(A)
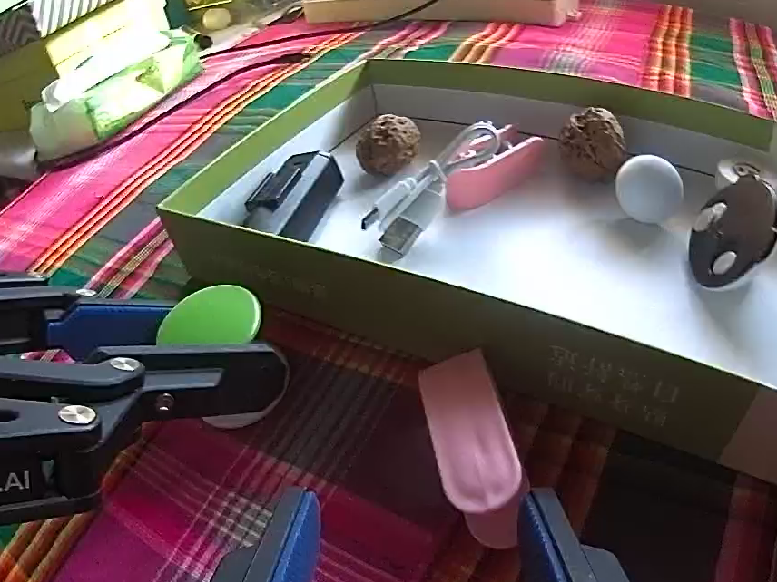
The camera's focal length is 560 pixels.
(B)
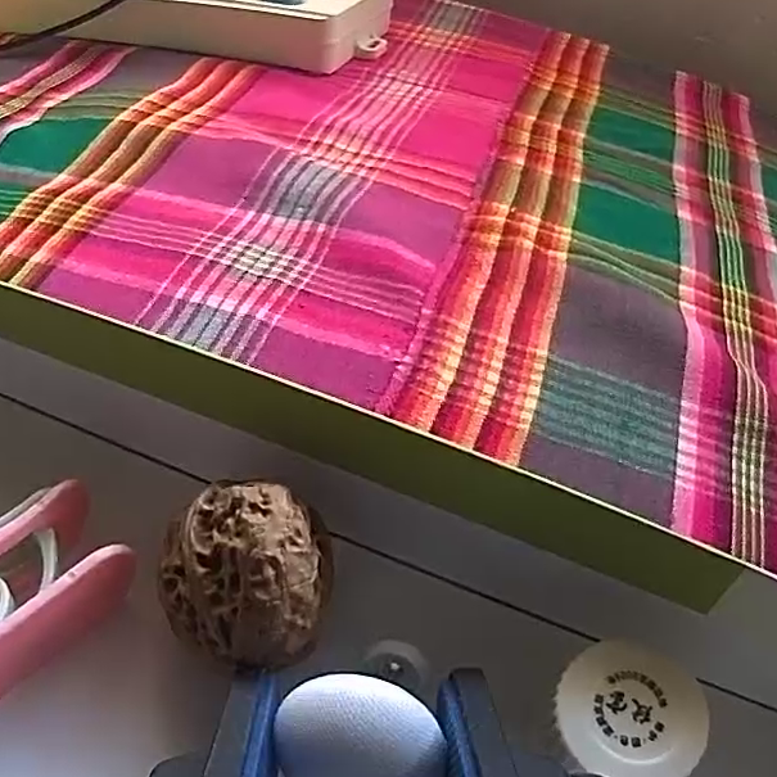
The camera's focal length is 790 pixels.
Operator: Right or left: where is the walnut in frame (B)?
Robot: left
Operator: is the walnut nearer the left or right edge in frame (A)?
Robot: right
